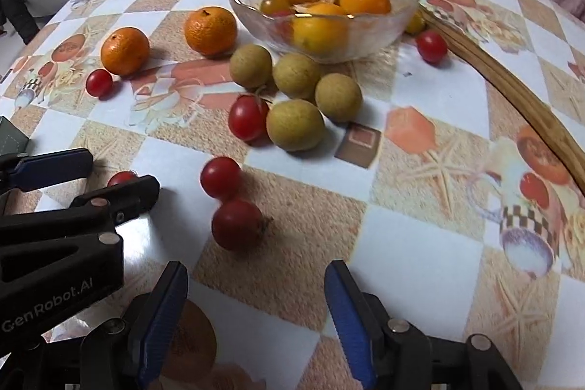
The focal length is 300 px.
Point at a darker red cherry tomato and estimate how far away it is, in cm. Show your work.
Position in the image: (220, 177)
Opposite edges: (220, 156), (220, 199)
Size in the image = 199 − 156 = 43 px
Physical size ≈ 2.0 cm
Distance = focal length × physical size ÷ size in the image = 300 × 2.0 ÷ 43 = 14.0 cm
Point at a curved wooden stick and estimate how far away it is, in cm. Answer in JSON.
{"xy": [498, 76], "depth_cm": 14.0}
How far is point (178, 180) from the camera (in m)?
0.16
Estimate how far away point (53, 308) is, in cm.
6.5
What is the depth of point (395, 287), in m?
0.12
